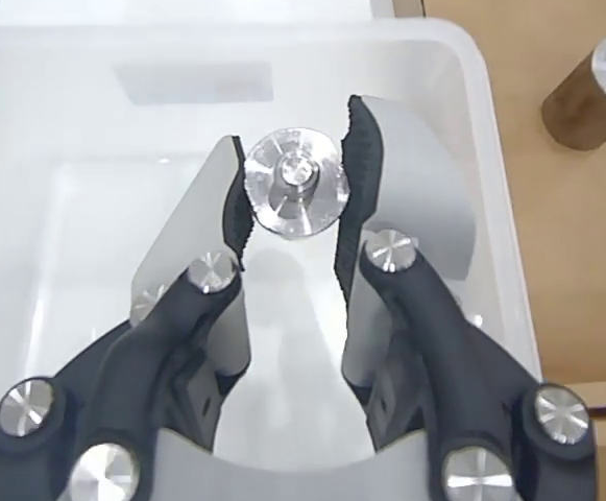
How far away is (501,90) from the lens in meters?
0.260

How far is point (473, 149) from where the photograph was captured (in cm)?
15.4

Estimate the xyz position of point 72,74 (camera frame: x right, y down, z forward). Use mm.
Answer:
(-88, -65, 180)

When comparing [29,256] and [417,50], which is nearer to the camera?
[417,50]

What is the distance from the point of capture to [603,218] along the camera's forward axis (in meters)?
0.246

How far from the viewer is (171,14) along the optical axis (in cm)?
27.4

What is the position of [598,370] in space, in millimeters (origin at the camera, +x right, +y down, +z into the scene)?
(131, 54, 232)

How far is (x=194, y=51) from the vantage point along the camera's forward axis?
169 mm

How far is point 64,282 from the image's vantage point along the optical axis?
0.789ft

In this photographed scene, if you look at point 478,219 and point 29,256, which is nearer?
point 478,219

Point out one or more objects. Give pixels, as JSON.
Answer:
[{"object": "clear plastic tray", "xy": [183, 37]}]

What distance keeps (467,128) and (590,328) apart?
13.4cm

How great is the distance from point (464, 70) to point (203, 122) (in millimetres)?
118

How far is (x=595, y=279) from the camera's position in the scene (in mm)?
240

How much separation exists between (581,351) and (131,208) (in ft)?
0.723

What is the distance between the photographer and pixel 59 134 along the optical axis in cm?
22.8

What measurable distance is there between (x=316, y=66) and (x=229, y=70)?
0.033m
